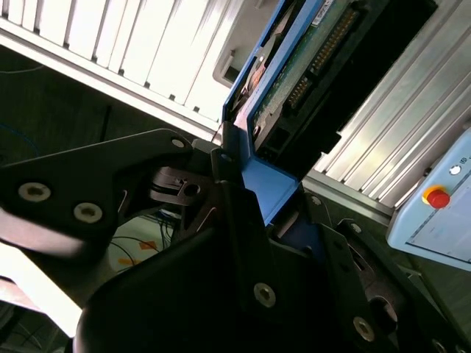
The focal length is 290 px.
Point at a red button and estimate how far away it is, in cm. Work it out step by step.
Pixel: (437, 198)
Edges: (431, 207), (441, 186)
Size in pixels = √((441 - 431)² + (207 - 186)²) = 23 px
Real size ≈ 3.8 cm
Distance from the camera = focal length × real size / size in pixels = 290 × 3.8 / 23 = 47.9 cm
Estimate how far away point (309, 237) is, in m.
0.106
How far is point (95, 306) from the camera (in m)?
0.054
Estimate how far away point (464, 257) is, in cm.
54.4
